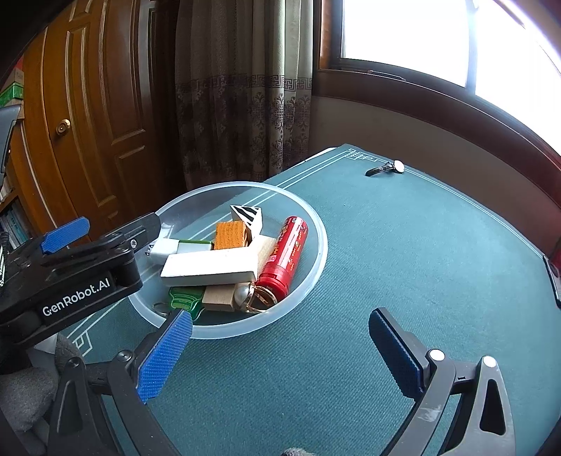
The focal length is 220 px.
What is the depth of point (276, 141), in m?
0.724
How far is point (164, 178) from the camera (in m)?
0.994
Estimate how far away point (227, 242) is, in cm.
20.4
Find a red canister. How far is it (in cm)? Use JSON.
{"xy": [277, 274], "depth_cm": 18.2}
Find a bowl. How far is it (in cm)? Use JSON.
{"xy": [193, 214], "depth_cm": 29.1}
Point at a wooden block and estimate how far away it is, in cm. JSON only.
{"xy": [230, 233], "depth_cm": 21.0}
